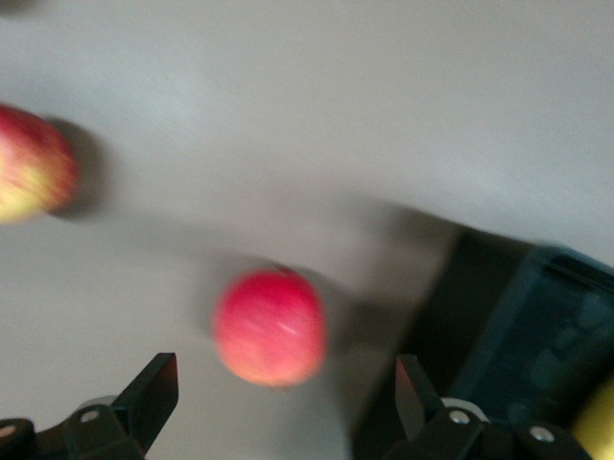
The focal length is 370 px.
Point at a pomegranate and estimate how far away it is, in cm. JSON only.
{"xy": [270, 327], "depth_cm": 23.1}
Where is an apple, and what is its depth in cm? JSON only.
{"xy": [29, 163], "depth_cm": 21.6}
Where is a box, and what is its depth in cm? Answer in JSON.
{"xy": [537, 327], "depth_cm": 31.2}
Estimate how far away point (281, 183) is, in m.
0.28
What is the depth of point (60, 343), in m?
0.30
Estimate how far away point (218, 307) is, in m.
0.30
